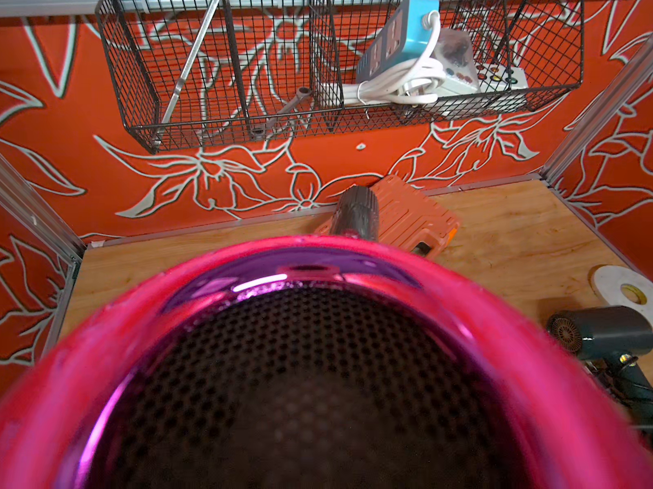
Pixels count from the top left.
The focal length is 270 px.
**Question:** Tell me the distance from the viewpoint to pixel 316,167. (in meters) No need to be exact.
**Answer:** Roughly 0.56 m

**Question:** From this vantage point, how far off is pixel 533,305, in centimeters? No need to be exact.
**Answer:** Roughly 55 cm

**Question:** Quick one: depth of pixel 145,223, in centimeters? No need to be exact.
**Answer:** Roughly 53 cm

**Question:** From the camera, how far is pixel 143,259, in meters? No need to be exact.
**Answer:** Roughly 0.52 m

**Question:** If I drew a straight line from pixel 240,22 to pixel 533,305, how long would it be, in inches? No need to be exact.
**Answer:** Roughly 26 in

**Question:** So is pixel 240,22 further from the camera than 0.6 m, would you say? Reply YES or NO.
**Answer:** NO

